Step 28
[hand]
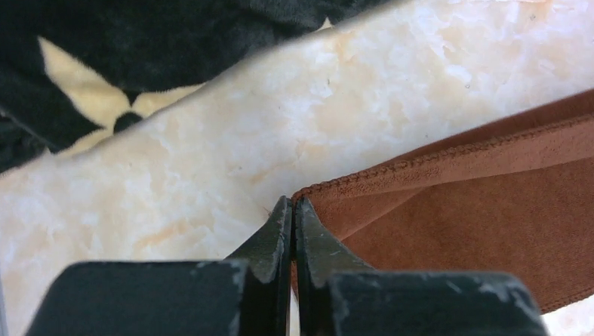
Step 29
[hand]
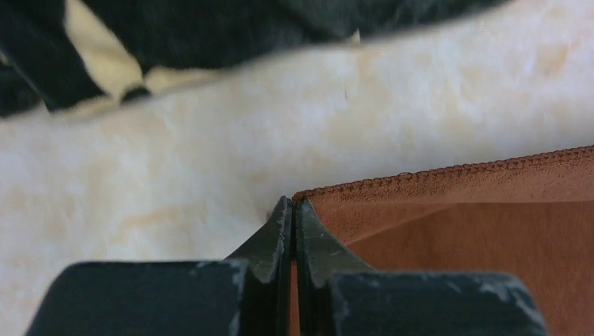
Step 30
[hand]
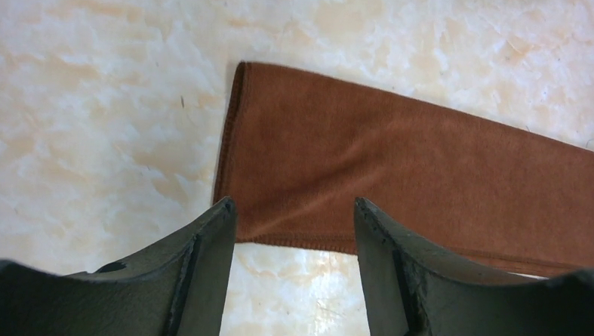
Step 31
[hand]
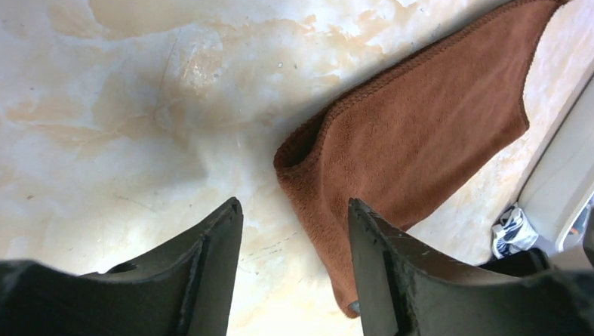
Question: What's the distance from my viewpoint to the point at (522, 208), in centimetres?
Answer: 53.2 cm.

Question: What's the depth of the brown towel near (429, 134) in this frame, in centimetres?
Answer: 24.6 cm.

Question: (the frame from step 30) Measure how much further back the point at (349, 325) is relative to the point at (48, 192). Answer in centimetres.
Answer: 6.1 cm.

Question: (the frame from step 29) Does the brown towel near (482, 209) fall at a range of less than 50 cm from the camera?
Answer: Yes.

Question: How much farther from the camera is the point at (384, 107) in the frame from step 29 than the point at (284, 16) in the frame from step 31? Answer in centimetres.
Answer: 15.8 cm.

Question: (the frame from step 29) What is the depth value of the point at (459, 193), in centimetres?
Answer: 25.6 cm.

